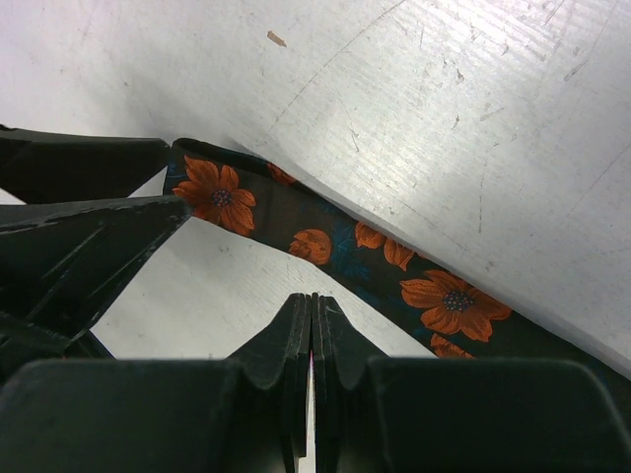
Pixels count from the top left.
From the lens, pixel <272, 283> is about 9.5 in away.
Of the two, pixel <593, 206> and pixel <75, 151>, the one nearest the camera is pixel <593, 206>.
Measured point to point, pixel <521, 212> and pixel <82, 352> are 16.4 in apart.
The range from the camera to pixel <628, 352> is 6.0 in.
